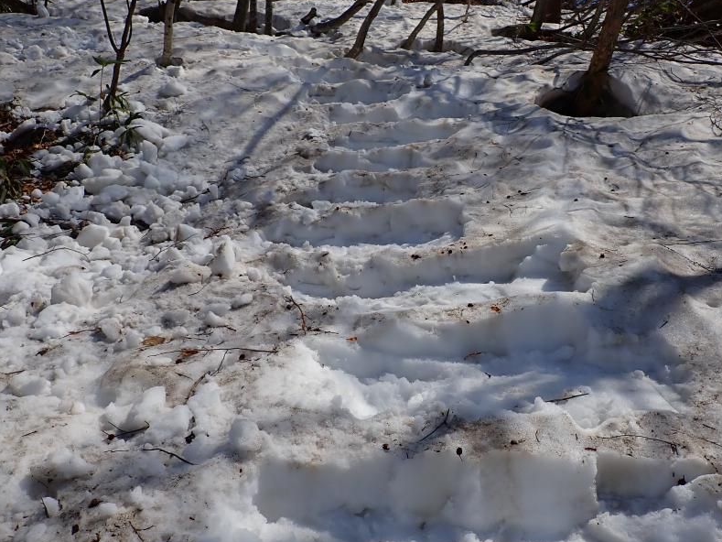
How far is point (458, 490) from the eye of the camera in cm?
177

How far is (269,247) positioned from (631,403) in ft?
6.65

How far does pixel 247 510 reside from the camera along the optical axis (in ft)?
5.72

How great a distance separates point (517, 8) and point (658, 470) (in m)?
9.97

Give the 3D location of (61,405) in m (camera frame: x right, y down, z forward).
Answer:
(-1.12, 0.50, 2.16)

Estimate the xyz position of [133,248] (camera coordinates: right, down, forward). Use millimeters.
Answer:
(-1297, -127, 3286)

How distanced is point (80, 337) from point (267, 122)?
8.46 feet

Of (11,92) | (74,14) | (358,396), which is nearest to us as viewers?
(358,396)

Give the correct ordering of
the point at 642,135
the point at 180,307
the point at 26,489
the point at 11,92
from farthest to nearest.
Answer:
1. the point at 11,92
2. the point at 642,135
3. the point at 180,307
4. the point at 26,489

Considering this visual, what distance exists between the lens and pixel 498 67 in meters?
5.71

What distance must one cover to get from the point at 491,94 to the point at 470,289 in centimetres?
287

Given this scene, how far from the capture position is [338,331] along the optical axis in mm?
2498

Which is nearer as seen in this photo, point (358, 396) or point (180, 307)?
point (358, 396)

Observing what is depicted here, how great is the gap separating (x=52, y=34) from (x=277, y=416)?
18.8ft

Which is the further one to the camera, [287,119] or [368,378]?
[287,119]

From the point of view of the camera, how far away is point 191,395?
7.09ft

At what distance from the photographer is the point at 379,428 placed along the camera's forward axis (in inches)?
77.5

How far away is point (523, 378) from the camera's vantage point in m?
2.16

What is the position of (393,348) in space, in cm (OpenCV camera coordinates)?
(14, 33, 239)

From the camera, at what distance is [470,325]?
94.3 inches

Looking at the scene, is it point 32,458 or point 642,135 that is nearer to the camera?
point 32,458

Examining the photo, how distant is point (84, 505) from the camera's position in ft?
5.72

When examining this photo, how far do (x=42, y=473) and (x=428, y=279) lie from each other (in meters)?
1.80
